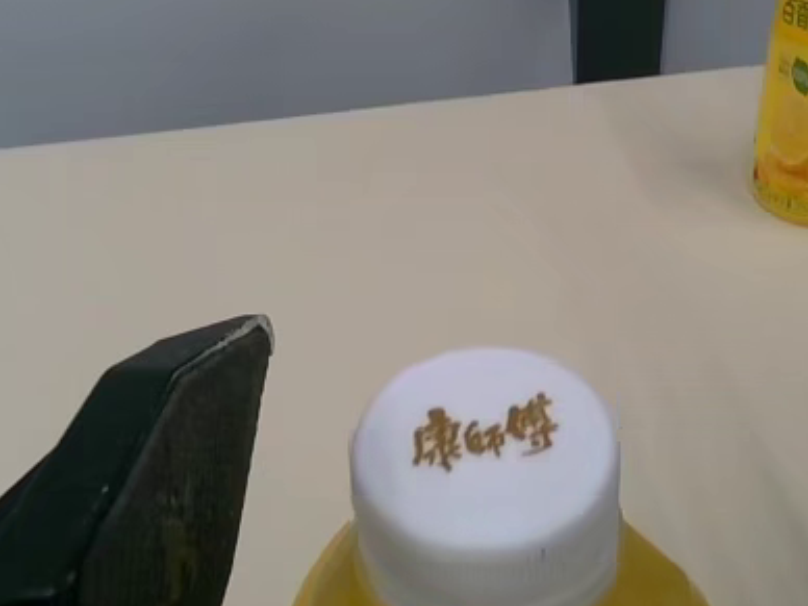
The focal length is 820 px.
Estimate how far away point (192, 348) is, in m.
0.086
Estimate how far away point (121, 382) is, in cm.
7.6
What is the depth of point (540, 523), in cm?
7.8
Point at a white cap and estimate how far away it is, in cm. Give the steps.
Location: (486, 450)
Edge pixels: (352, 497), (617, 497)
Apparent size = 617 - 352 = 265 px
Actual size ~ 2.6 cm
Distance from the camera = focal length * actual size / apparent size = 820 * 2.6 / 265 = 8.0 cm
